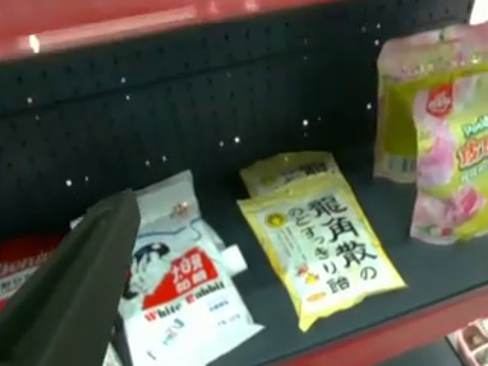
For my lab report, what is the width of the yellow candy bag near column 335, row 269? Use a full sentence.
The yellow candy bag near column 335, row 269 is approximately 12.8 cm in width.
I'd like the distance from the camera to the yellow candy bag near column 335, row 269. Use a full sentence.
From the viewpoint of this photo, the yellow candy bag near column 335, row 269 is 55.1 cm away.
